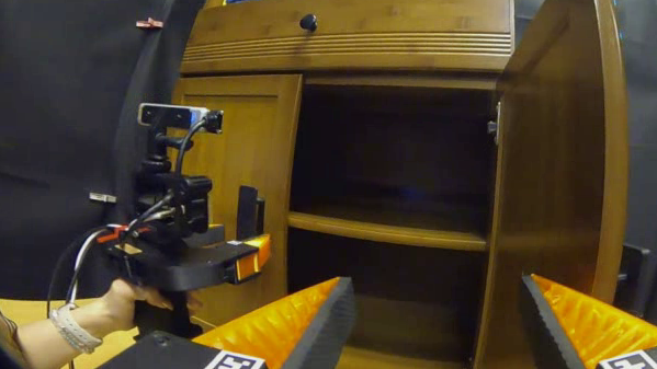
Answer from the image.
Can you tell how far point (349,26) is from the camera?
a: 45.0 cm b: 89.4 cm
a

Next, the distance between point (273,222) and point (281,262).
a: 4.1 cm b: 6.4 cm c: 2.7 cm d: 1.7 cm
b

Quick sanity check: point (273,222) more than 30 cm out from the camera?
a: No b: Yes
b

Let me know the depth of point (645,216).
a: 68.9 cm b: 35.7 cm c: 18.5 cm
a

